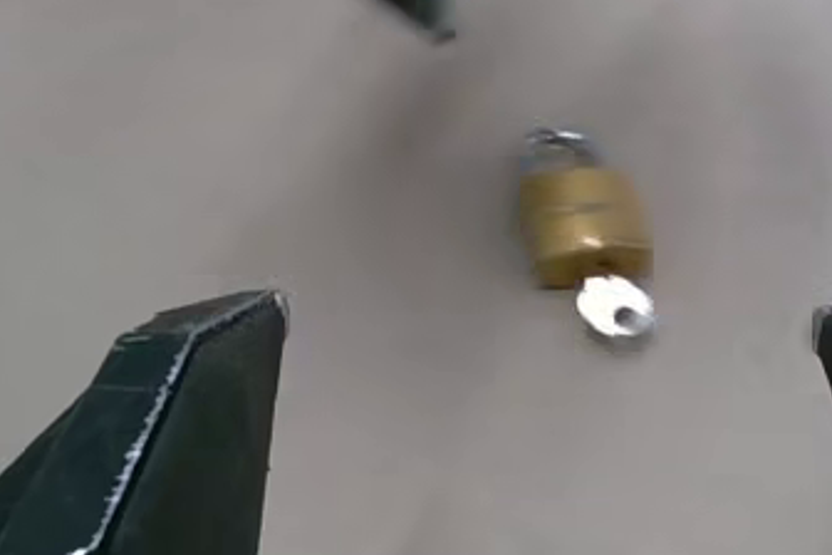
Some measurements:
Q: How far is the key from where the picture was taken?
Options: 88 mm | 380 mm | 183 mm | 789 mm
A: 183 mm
Q: Estimate the key's real width, not how big it looks in the image.
Options: 24 mm | 14 mm
A: 14 mm
